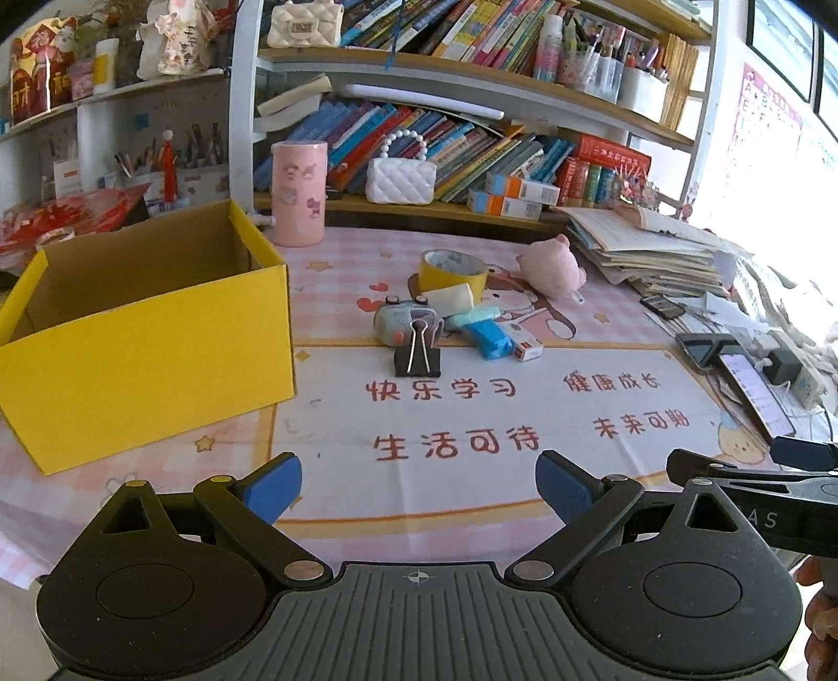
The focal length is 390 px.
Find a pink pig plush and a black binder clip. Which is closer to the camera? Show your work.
Pink pig plush: pixel (550, 267), depth ~ 48.9 cm
Black binder clip: pixel (417, 353), depth ~ 34.8 cm
Compare the depths: 34.8 < 48.9
Closer: black binder clip
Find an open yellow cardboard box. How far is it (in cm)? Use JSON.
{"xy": [156, 335], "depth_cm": 20.3}
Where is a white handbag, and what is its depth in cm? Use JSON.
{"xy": [400, 180], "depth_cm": 64.0}
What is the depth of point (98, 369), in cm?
18.5
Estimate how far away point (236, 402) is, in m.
0.27
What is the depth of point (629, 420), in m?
0.34
